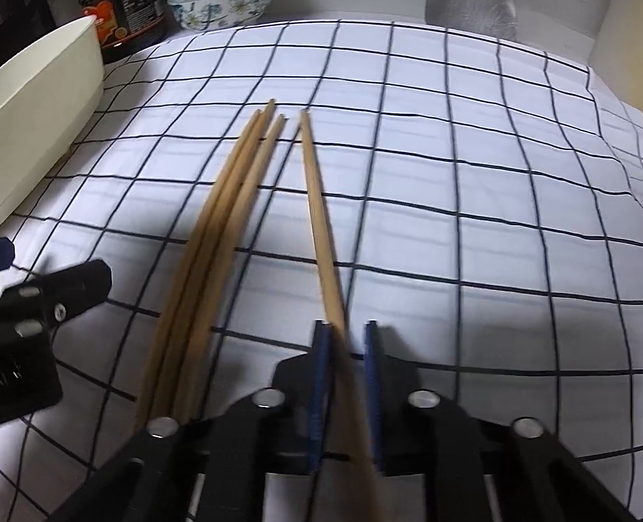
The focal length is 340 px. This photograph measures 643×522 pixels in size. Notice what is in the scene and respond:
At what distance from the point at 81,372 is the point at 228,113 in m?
0.185

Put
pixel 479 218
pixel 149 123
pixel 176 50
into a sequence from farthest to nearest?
pixel 176 50, pixel 149 123, pixel 479 218

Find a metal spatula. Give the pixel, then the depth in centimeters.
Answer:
[472,2], 22.3 centimeters

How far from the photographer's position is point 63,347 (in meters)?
0.131

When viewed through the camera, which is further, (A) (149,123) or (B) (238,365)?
(A) (149,123)

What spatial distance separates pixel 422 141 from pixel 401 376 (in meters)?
0.149

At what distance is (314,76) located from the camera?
0.765 ft

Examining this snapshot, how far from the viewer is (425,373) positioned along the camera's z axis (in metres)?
0.122

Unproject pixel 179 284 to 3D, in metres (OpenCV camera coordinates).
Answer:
(-0.064, 0.011, 0.144)

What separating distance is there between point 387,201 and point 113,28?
1.268 feet

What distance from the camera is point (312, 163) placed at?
7.07 inches

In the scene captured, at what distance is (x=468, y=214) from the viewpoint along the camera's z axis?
0.527 feet

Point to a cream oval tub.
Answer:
[28,118]

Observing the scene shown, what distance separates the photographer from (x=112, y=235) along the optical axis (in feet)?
0.541

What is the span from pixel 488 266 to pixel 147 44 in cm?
43.5

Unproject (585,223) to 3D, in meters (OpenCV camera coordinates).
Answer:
(0.151, -0.021, 0.151)

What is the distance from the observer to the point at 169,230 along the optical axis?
16.5 centimetres

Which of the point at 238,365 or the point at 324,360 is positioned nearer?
the point at 324,360

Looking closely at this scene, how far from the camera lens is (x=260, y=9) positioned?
282 mm
